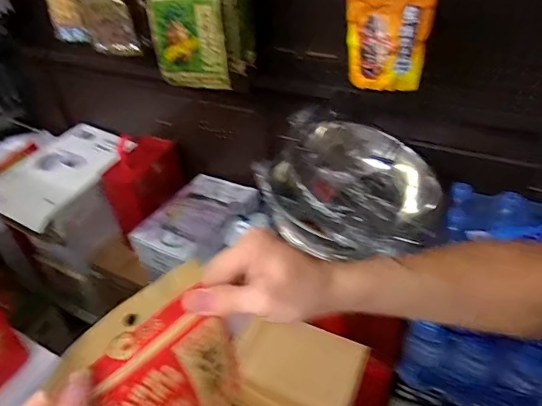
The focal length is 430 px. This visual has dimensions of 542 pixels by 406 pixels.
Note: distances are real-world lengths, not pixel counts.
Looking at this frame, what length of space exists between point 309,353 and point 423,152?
742 mm

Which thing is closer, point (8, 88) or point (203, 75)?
point (203, 75)

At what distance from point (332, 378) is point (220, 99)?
0.970m

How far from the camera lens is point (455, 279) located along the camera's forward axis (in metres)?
0.360

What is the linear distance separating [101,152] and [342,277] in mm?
1453

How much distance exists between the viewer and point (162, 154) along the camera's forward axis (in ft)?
5.160

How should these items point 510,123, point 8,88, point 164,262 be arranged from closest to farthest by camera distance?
point 510,123 → point 164,262 → point 8,88

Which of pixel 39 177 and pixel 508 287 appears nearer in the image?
pixel 508 287

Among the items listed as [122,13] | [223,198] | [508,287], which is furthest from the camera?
[223,198]

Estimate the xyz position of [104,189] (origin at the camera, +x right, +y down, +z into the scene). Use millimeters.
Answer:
(-542, -45, 1389)

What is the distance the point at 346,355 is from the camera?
515 mm

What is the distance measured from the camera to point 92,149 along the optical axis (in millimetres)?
1582

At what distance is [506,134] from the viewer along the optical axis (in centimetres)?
97.3

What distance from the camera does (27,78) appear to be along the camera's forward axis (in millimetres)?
1580

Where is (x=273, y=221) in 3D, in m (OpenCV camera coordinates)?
(0.005, 0.042, 1.019)

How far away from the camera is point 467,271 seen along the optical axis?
36.0 centimetres

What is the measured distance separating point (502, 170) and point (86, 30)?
1162 millimetres

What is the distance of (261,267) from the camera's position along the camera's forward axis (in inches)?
13.21

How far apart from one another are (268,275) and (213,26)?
2.189 feet

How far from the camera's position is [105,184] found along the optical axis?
1.382 meters

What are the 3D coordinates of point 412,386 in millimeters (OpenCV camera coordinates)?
(383, 495, 1179)

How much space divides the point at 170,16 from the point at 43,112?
1.163 metres

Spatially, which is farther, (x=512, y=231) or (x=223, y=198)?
(x=223, y=198)
